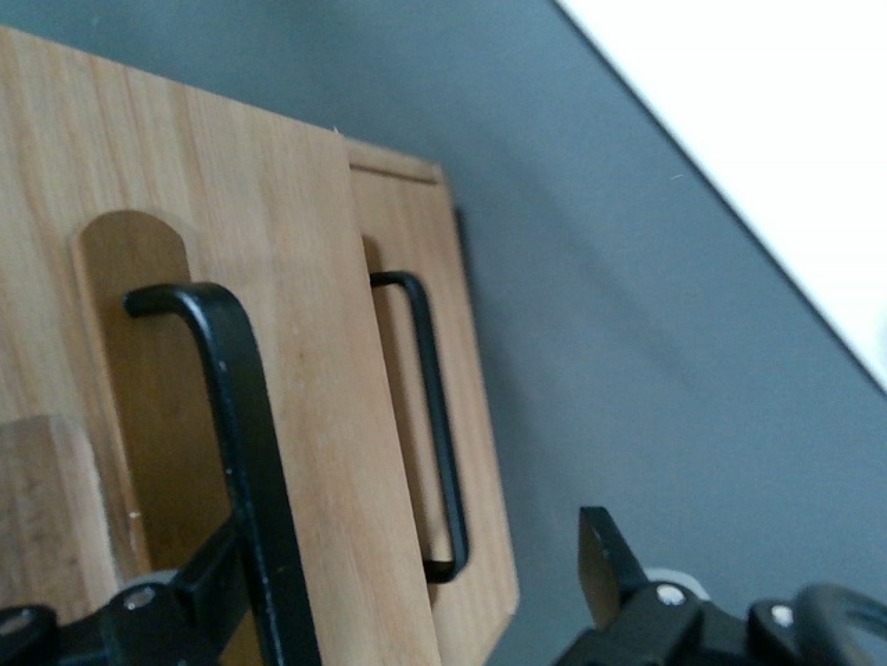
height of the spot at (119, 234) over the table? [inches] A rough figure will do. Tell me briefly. It's 11 in up.
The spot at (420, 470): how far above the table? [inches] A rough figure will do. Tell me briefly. It's 5 in up.
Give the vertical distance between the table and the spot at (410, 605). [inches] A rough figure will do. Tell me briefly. It's 8 in up.
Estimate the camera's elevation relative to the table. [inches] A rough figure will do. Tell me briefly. The camera is at 15 in.
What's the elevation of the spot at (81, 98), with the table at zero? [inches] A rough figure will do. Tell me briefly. It's 11 in up.
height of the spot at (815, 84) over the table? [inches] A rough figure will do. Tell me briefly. Its height is 0 in.
